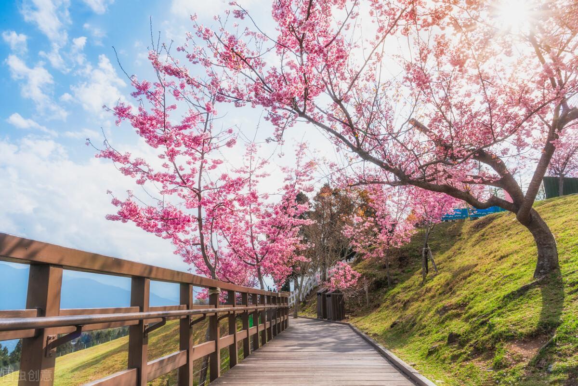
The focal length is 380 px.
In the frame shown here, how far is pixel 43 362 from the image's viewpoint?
6.25 ft

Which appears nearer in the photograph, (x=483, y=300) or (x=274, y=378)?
(x=274, y=378)

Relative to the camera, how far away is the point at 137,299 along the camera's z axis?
9.73 ft

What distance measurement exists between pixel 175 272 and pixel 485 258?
36.4 ft

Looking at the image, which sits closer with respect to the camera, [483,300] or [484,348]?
[484,348]

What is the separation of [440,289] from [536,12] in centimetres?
828

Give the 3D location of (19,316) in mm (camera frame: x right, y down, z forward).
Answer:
(-1293, 590, 1840)

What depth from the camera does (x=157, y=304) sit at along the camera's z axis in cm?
382

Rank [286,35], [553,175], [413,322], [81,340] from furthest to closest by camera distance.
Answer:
[553,175]
[413,322]
[286,35]
[81,340]

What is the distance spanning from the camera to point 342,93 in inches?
300

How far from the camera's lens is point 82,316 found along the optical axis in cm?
209

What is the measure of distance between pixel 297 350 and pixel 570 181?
25.0 meters

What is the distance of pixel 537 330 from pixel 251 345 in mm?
6147

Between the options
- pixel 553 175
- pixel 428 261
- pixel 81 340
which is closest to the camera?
pixel 81 340

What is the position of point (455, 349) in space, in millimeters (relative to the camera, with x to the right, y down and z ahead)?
(2929, 2747, 6742)

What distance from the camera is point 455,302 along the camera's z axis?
944 cm

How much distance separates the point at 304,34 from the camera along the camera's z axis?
6.72 meters

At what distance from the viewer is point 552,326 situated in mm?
5422

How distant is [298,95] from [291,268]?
21835 millimetres

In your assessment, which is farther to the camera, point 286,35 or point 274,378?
point 286,35

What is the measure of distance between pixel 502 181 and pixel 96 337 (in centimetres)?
829

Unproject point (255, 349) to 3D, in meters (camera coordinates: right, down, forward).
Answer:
(-0.72, 3.34, 8.20)

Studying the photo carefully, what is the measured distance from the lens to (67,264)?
6.92ft
